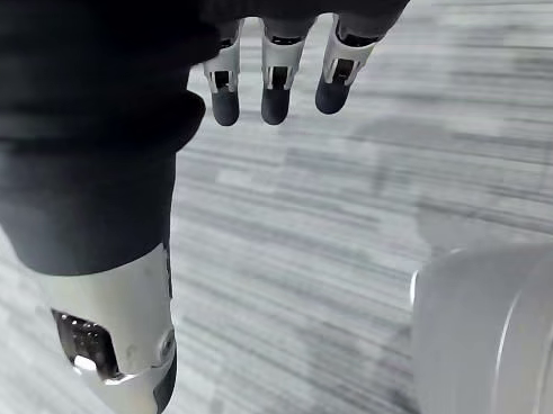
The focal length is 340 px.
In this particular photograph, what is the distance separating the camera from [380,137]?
0.654 metres

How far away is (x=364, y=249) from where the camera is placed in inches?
24.49

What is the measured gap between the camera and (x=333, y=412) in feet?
1.920

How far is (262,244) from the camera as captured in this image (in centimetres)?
69.2

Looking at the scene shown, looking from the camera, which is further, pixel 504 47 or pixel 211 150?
pixel 211 150

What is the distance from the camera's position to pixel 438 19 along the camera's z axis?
664 mm

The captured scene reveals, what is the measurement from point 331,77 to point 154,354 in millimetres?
114

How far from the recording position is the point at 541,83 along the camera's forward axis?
589 mm

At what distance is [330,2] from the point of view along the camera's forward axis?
0.192 ft

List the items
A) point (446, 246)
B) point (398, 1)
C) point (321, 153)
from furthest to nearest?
point (321, 153) > point (446, 246) > point (398, 1)

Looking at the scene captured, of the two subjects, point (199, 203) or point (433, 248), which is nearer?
point (433, 248)

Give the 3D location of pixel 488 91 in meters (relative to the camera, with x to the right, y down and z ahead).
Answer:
(0.353, -0.195, 0.613)

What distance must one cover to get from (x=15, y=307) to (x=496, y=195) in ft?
3.915

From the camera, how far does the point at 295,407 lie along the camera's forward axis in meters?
0.607

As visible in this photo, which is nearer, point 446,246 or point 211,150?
point 446,246

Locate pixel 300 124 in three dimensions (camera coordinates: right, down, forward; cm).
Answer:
(4.7, -17.3, 71.6)

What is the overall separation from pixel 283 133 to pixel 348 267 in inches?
11.95

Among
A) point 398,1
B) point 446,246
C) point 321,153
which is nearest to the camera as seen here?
point 398,1

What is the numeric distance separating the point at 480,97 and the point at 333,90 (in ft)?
1.877

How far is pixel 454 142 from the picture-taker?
613mm

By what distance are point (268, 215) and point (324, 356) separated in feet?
0.907

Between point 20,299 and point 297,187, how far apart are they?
2.847 ft

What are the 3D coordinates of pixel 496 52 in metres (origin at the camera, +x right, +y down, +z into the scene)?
(0.372, -0.265, 0.621)
